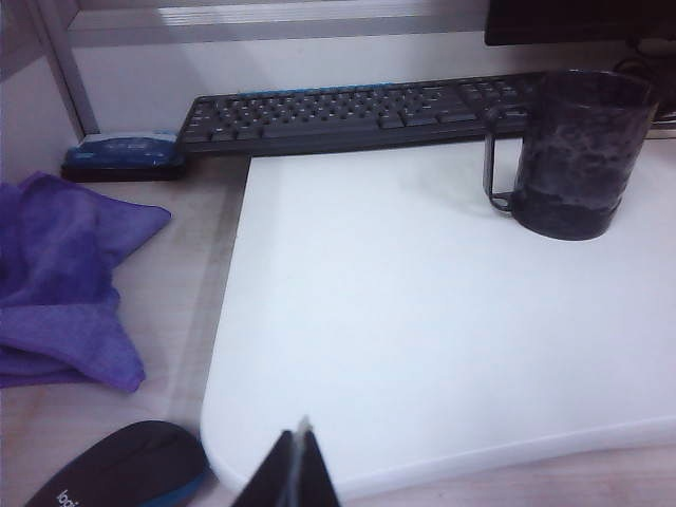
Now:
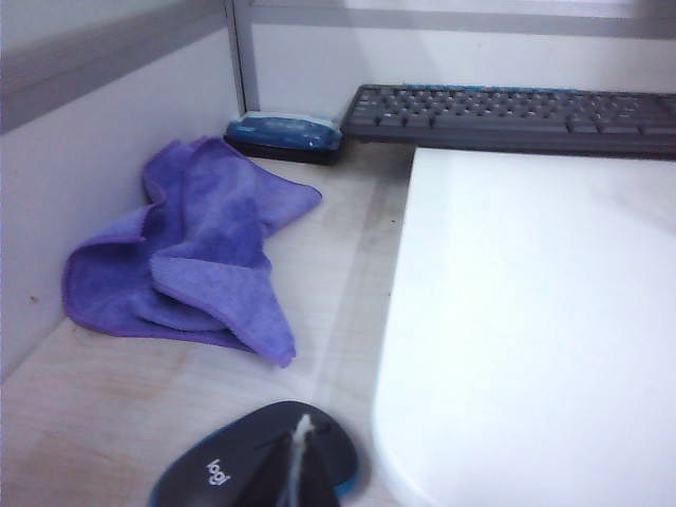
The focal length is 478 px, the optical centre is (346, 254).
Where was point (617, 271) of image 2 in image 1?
[412, 252]
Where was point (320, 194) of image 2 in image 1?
[168, 213]
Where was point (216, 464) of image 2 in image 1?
[64, 494]
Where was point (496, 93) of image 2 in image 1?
[322, 95]
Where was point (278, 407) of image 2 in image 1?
[126, 430]
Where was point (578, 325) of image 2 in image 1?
[376, 306]
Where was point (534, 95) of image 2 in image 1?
[355, 94]
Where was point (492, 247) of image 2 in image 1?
[313, 248]
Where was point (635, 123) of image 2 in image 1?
[435, 113]
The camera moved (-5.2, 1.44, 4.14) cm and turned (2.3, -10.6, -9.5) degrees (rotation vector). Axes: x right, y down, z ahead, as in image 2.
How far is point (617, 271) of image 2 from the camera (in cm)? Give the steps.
In image 1: (412, 252)
Lens distortion: small
Without the rotation = (412, 252) rotated by (-2.3, 10.6, 9.5) degrees = (503, 290)
Parallax in x = 503 - 617 = -114 px
Pixels from centre = 503 - 346 = 157 px
Depth = (focal length × move right - pixels from centre × move ahead) / parallax = (478 × (-5.2) - 157 × 4.14) / (-114) = (-2485.6 - 649.98) / (-114) = -3135.58 / (-114) = 27.5 cm
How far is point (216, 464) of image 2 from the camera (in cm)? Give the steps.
In image 1: (64, 494)
Lens distortion: small
Without the rotation = (64, 494) rotated by (-2.3, 10.6, 9.5) degrees = (135, 455)
Parallax in x = 135 - 216 = -81 px
Pixels from centre = 135 - 346 = -211 px
Depth = (focal length × move right - pixels from centre × move ahead) / parallax = (478 × (-5.2) - (-211) × 4.14) / (-81) = (-2485.6 - (-873.54)) / (-81) = -1612.06 / (-81) = 19.9 cm
